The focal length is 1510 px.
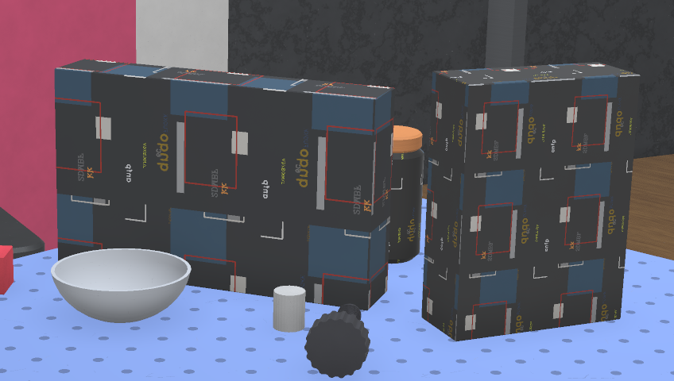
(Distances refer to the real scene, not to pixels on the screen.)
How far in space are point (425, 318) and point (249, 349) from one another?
164 millimetres

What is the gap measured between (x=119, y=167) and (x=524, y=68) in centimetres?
36.8

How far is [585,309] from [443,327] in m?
0.126

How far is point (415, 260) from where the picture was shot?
4.727ft

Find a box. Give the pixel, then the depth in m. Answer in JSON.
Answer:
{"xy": [229, 175], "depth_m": 1.311}

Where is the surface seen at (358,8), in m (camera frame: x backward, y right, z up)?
(-4.163, 0.058, 0.501)

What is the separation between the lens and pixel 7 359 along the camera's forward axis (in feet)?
3.831

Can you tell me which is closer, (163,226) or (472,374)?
(472,374)

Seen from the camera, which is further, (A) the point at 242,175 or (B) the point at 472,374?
(A) the point at 242,175

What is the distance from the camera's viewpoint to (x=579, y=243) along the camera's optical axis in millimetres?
1258

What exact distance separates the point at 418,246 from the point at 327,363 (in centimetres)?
31.4

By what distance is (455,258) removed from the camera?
122.1 cm

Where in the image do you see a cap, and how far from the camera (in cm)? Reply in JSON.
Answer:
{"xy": [288, 309], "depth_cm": 123.7}

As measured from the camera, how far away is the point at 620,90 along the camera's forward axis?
1.237 metres

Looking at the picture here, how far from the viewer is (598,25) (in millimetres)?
4603

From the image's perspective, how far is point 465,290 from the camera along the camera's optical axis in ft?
4.013

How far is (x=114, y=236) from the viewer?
1363mm

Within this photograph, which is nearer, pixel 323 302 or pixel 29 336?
pixel 29 336

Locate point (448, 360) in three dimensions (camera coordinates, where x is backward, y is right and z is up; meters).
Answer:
(-1.191, 0.088, -0.134)
